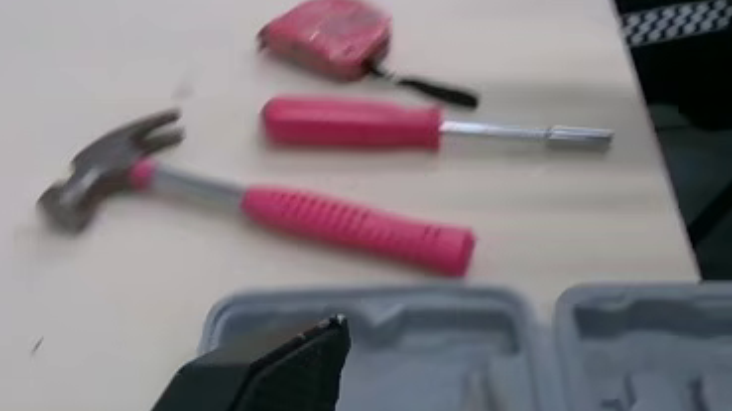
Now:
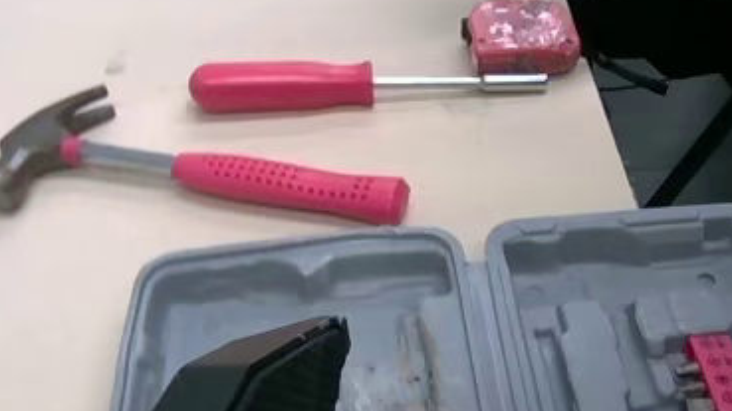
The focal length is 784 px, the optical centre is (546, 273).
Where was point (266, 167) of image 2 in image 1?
[336, 208]
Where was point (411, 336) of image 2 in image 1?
[477, 395]
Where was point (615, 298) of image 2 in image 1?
[680, 372]
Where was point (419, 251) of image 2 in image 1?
[488, 308]
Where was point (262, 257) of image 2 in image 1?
[333, 302]
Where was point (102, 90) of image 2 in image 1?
[174, 114]
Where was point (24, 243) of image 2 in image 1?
[91, 266]
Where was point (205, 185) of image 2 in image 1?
[274, 222]
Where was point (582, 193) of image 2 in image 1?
[645, 258]
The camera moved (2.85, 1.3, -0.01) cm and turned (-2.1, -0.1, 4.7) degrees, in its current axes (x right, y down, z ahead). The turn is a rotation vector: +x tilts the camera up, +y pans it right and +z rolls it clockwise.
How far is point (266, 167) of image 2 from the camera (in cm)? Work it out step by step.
Match in image 1: (336, 208)
Lens distortion: small
With the camera's turn undone = (336, 208) rotated by (2.1, 0.1, -4.7) degrees = (331, 196)
Shift in x = 331 − 266 = 65 px
Pixels from centre = 331 − 546 = -215 px
Depth = (focal length × move right − pixels from centre × move ahead) / shift = (784 × 2.85 − (-215) × (-0.01)) / 65 = (2234.4 − 2.15) / 65 = 2232.25 / 65 = 34.3 cm
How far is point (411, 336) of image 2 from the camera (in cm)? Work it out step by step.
Match in image 1: (477, 395)
Lens distortion: small
With the camera's turn undone = (477, 395) rotated by (2.1, 0.1, -4.7) degrees = (488, 371)
Shift in x = 488 − 411 = 77 px
Pixels from centre = 488 − 546 = -58 px
Depth = (focal length × move right − pixels from centre × move ahead) / shift = (784 × 2.85 − (-58) × (-0.01)) / 77 = (2234.4 − 0.58) / 77 = 2233.82 / 77 = 29.0 cm
